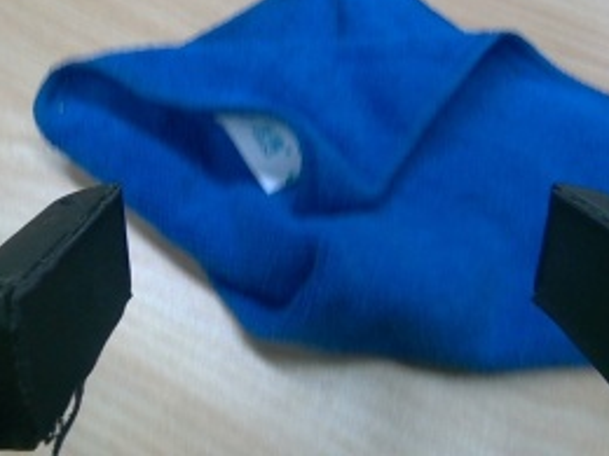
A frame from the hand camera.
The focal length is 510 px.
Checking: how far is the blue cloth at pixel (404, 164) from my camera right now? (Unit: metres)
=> Approx. 0.179 m
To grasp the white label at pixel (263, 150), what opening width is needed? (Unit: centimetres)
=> Approx. 1.9 cm
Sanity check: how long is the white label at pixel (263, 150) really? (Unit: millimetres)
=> Approx. 27 mm
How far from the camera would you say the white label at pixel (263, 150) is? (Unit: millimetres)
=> Approx. 168 mm
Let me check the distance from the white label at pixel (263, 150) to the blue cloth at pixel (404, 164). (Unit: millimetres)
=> Approx. 50 mm
